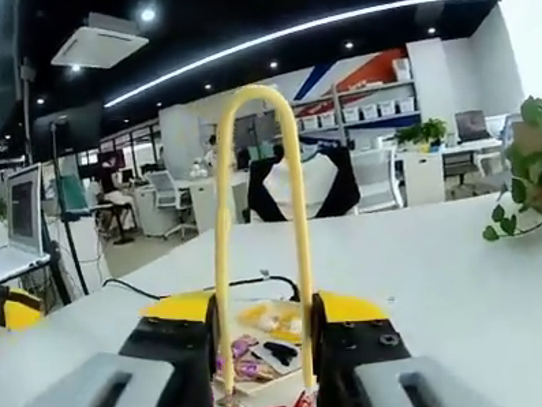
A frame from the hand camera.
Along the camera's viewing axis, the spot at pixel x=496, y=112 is 3.38 metres out.
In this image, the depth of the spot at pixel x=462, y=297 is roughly 0.39 metres.
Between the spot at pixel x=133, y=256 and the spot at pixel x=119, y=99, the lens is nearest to the spot at pixel x=133, y=256.
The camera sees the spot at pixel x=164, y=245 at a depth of 3.55 metres.
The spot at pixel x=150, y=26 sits 2.86 metres from the camera.
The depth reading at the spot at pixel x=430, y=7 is 3.01 metres.
